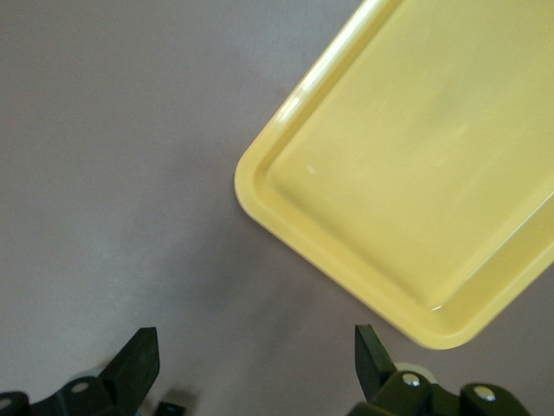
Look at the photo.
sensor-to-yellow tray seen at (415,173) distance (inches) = 11.6
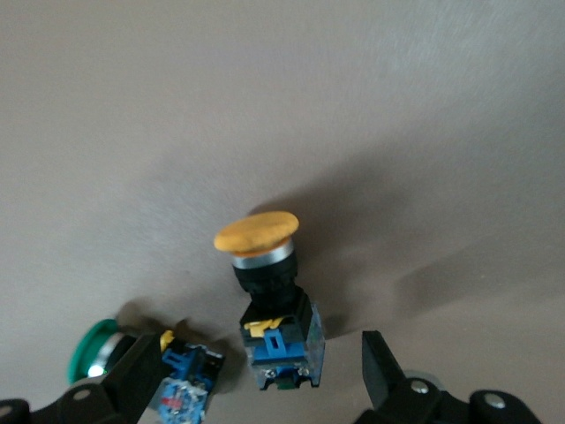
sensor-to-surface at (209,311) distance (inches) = 7.4
